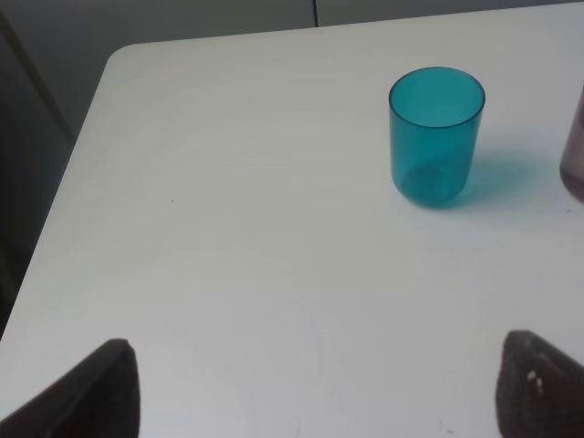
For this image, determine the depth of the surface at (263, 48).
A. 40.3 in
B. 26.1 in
B.
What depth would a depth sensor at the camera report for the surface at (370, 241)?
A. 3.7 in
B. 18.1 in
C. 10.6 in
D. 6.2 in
B.
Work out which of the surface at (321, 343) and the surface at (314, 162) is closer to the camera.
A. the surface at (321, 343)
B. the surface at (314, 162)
A.
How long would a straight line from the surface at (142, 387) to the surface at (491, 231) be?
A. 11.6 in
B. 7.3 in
A.
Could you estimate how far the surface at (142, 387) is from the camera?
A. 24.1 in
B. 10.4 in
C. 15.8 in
C.
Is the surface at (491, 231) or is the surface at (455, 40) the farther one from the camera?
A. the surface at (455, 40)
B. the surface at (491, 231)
A.
